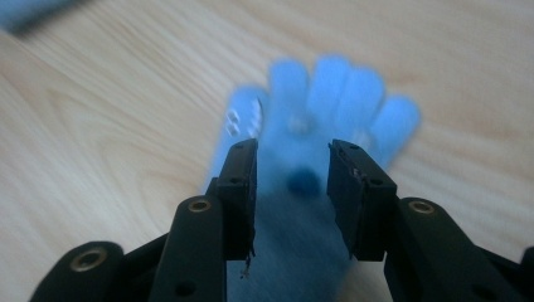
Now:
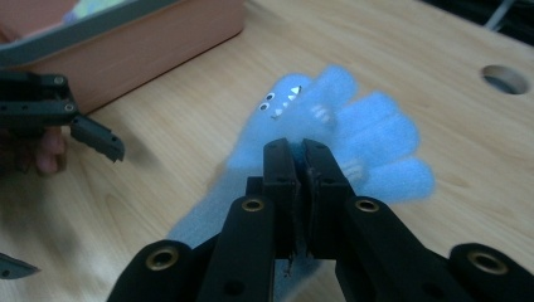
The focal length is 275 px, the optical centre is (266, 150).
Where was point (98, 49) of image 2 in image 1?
out of view
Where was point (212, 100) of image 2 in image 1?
out of view
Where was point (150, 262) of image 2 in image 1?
on the gripper
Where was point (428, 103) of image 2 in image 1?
out of view
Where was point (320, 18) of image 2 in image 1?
out of view
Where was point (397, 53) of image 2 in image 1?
out of view
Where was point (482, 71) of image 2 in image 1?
out of view
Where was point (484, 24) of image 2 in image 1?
out of view
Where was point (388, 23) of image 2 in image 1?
out of view
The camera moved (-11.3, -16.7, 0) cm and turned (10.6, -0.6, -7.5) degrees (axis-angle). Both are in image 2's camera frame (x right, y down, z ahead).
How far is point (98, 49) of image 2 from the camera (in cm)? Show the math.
In image 1: out of view, so can't triangulate
Depth by eye ≈ 23.3 cm
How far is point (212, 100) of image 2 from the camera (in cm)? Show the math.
In image 1: out of view, so can't triangulate
Depth by eye ≈ 28.5 cm
